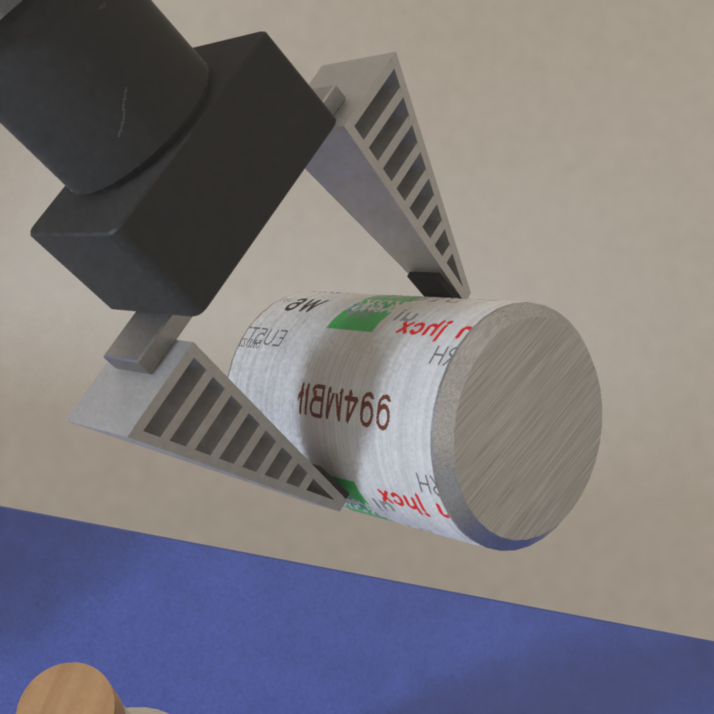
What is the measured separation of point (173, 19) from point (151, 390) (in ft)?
6.91

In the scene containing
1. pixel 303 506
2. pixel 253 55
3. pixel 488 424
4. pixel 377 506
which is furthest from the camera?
pixel 303 506

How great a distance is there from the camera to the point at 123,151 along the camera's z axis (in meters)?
0.28

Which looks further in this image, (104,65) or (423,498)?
(423,498)

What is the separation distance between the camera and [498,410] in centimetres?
32.2

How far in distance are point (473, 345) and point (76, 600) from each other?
1.221 feet

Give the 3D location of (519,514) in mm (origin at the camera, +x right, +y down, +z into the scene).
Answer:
(48, 46, 331)

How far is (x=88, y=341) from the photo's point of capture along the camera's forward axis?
1.82 meters

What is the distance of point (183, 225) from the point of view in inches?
11.19

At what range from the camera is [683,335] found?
5.834 feet

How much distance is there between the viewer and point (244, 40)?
302 millimetres

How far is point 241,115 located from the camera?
0.29m

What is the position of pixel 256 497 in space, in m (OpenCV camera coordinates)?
(-0.146, 0.205, 1.647)

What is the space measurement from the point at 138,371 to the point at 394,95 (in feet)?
0.37

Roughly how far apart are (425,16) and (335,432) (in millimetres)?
2021

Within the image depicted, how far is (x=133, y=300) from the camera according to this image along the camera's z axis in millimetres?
307
